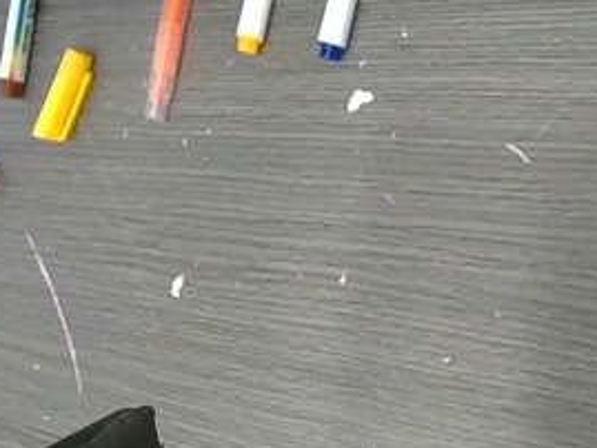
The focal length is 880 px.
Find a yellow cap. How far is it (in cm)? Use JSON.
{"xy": [72, 83], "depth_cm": 36.7}
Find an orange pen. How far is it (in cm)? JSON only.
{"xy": [171, 63], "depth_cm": 34.7}
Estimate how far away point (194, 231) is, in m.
0.343
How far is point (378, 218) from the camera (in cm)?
30.1
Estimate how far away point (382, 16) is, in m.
0.301
